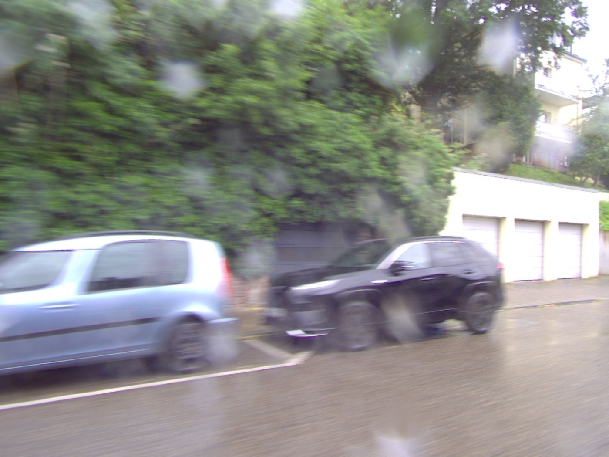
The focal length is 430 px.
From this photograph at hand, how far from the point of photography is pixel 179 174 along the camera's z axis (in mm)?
9220

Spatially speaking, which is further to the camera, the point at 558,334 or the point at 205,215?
the point at 205,215

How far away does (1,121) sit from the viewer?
23.0ft

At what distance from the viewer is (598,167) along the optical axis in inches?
1050

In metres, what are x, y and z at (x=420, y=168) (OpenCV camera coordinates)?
(3.23, -1.61, 12.12)

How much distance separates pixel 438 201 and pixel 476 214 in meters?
2.78

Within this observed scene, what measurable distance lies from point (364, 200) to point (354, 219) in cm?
57

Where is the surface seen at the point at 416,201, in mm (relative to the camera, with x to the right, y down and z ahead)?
(3029, -716, 11666)

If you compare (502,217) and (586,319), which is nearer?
(586,319)

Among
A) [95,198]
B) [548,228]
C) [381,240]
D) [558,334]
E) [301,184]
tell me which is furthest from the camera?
[548,228]

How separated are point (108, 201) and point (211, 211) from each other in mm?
2061

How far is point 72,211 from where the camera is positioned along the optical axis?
785cm

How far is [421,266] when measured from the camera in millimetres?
7274

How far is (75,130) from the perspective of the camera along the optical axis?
792 cm

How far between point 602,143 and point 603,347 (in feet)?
77.5

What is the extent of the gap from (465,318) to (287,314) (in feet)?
10.3

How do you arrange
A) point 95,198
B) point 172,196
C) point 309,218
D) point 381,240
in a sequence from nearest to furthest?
point 95,198 < point 172,196 < point 309,218 < point 381,240

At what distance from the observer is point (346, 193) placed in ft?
36.0

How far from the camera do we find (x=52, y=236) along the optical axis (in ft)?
26.2

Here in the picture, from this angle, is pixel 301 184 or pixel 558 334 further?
pixel 301 184

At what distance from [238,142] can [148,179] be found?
2.11 meters

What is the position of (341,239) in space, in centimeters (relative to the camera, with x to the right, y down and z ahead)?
(102, 29, 1205)

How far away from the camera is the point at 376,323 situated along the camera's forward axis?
20.8 ft
